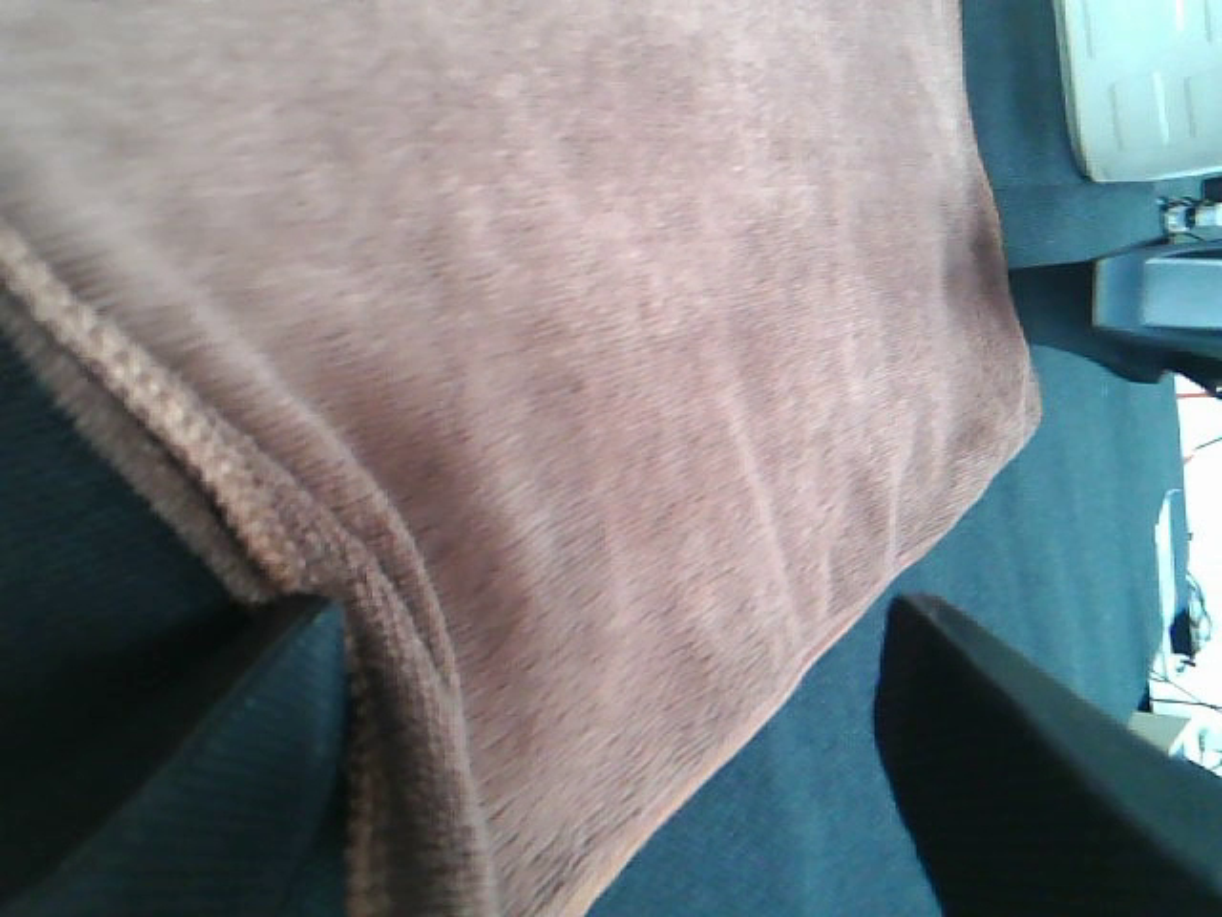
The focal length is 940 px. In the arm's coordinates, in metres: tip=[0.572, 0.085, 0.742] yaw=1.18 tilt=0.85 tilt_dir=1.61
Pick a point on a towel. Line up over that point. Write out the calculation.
Towel: at (575, 346)
Going straight down, the gripper lands at: (485, 628)
Error right in the image ≈ 0.022 m
Error up in the image ≈ 0.041 m
Image right, in the arm's axes = (cos(yaw), sin(yaw)) = (cos(1.18), sin(1.18)) = (0.381, 0.925)
Image up, in the arm's axes = (-sin(yaw), cos(yaw)) = (-0.925, 0.381)
Move = error right × image right + error up × image up = 0.022 × (0.381, 0.925) + 0.041 × (-0.925, 0.381) = (-0.030, 0.036) m
New position = tip + move = (0.572, 0.085) + (-0.030, 0.036) = (0.542, 0.121) m
Distance to move = √((-0.030)² + 0.036²) = 0.047 m
Lined up already (within 0.02 m)? 0.047 ≥ 0.02, so no
